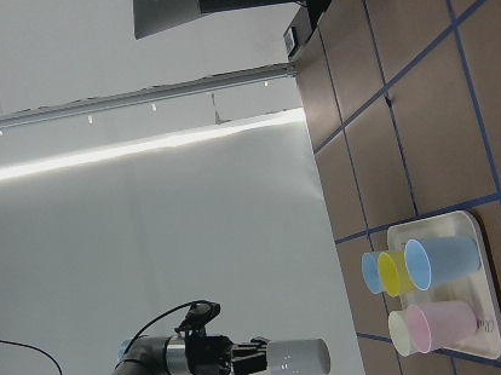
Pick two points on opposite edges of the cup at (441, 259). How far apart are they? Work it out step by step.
Real span ≈ 6.7 cm
Opposite edges: (440, 237), (444, 283)
Span in the image = √((444 − 440)² + (283 − 237)²) = 46 px
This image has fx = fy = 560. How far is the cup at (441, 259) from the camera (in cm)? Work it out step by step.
Distance from the camera = focal length × real span ÷ span in the image = 560 × 6.7 ÷ 46 = 81.6 cm
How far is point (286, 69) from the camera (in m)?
1.492
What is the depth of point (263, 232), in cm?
250.5
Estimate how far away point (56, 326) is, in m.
2.426
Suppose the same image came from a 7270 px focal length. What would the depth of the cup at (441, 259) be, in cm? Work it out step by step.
Distance from the camera = focal length × real span ÷ span in the image = 7270 × 6.7 ÷ 46 = 1058.9 cm
